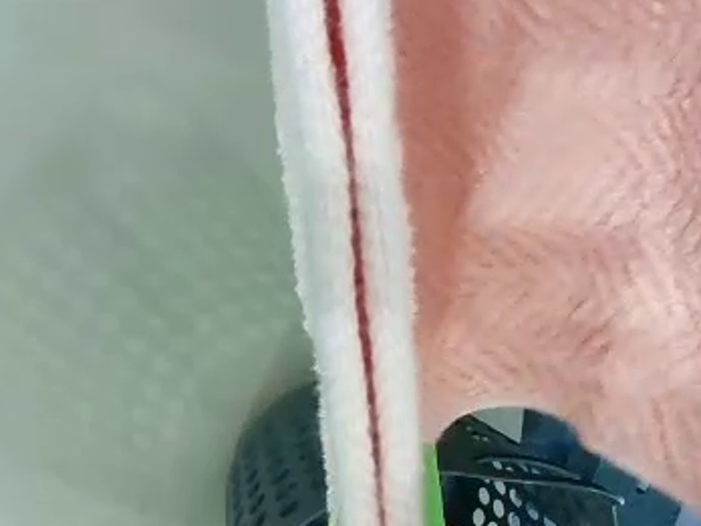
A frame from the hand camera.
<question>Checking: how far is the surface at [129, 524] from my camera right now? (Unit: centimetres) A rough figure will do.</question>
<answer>52 cm.</answer>
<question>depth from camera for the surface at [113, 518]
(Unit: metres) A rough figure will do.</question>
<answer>0.52 m.</answer>
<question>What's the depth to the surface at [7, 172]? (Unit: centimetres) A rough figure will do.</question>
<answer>45 cm.</answer>
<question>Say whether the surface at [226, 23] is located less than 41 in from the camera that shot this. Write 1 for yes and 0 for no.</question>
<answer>1</answer>
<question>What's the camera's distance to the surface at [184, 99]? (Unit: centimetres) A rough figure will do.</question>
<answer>47 cm.</answer>
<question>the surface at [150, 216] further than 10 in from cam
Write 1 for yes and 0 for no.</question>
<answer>1</answer>
